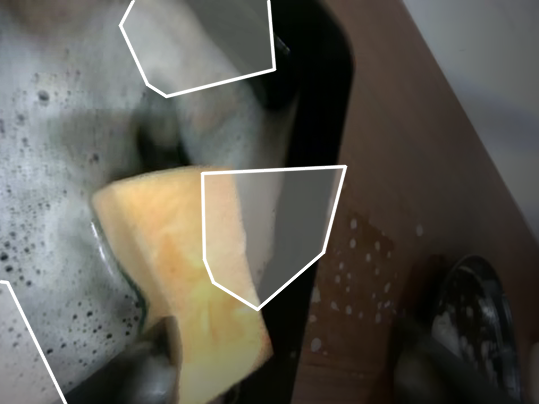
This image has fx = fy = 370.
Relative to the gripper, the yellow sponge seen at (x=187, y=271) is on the left.
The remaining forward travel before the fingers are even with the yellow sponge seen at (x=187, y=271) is 5 centimetres.
